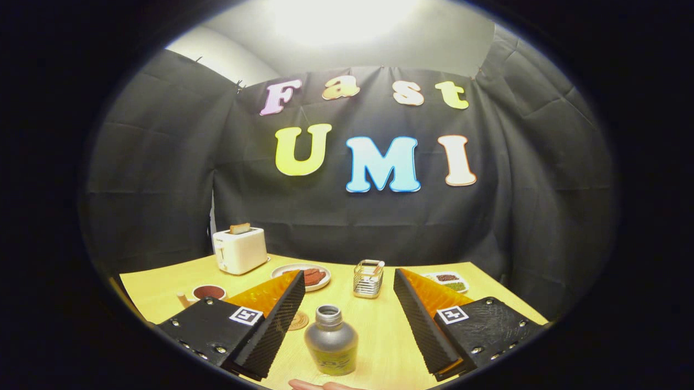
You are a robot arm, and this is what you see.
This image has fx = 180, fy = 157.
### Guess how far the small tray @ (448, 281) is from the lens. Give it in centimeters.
Around 42.8 cm.

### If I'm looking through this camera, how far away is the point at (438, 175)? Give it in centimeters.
Around 75.9 cm.

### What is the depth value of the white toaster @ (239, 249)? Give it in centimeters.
Around 50.3 cm.

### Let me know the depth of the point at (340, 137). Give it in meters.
Around 0.870 m.

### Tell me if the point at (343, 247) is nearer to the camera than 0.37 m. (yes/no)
No.

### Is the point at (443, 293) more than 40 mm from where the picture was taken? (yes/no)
Yes.

